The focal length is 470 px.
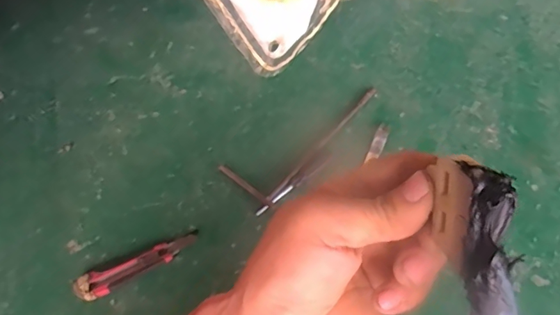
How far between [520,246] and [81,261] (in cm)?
64.7

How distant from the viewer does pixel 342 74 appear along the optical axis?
86.3 cm

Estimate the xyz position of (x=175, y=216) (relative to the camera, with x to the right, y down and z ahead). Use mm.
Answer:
(-163, 92, 737)

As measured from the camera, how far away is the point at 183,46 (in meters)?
0.896

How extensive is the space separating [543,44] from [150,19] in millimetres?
754

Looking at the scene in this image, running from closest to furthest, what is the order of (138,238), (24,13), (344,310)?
(344,310)
(138,238)
(24,13)

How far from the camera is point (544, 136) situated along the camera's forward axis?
790mm

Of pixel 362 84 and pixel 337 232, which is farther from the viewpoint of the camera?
pixel 362 84

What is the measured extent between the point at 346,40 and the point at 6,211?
2.144 feet

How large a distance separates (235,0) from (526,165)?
52.6cm

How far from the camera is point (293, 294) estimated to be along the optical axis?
210 millimetres

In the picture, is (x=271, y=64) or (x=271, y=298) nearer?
(x=271, y=298)

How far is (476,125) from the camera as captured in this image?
80.3 centimetres

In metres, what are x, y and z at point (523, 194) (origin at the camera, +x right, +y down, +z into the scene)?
(0.387, 0.059, 0.755)

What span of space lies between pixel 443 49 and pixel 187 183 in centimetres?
53.2

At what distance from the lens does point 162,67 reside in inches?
34.54

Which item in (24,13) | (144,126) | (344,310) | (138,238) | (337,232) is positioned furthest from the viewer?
(24,13)

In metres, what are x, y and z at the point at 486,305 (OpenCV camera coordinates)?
(0.074, 0.053, 0.171)

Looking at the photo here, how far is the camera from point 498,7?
928mm

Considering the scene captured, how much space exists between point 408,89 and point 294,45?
22.3 centimetres

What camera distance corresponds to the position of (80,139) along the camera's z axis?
2.631 feet

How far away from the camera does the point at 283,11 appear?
28.63 inches

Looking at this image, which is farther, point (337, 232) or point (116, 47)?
point (116, 47)
